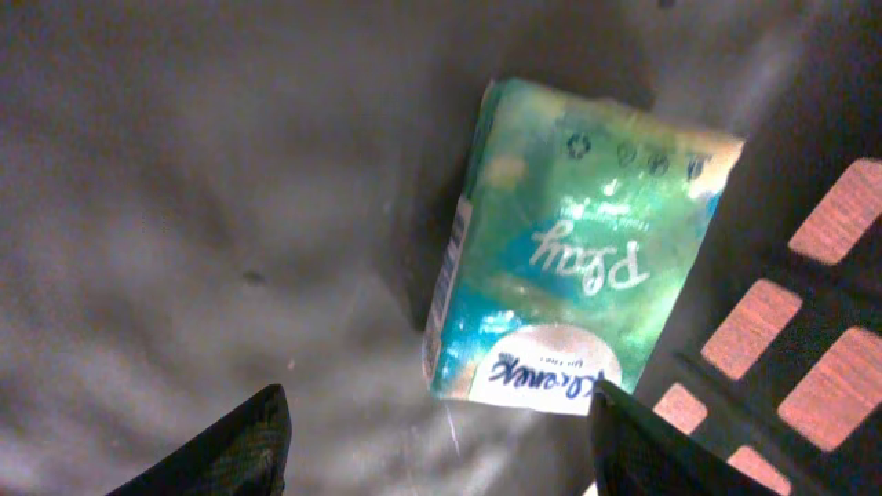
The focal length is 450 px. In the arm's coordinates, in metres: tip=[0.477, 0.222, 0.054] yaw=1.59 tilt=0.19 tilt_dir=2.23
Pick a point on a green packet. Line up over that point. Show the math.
Green packet: pixel (596, 181)
Spot straight below the gripper: (432, 386)
Offset right in the picture ~ 0.031 m
Offset up in the picture ~ 0.047 m
Picture right, in the arm's axes = (cos(yaw), sin(yaw)) = (cos(1.59), sin(1.59)) = (-0.019, 1.000)
Picture up, in the arm's axes = (-sin(yaw), cos(yaw)) = (-1.000, -0.019)
Move = offset right * picture right + offset up * picture up = 0.031 * (-0.019, 1.000) + 0.047 * (-1.000, -0.019) = (-0.048, 0.030) m
Goal = tip + move = (0.477, 0.222) + (-0.048, 0.030) = (0.429, 0.252) m
Length of the move = sqrt((-0.048)**2 + 0.030**2) = 0.057 m
Already lined up (within 0.02 m)? 0.057 >= 0.02, so no
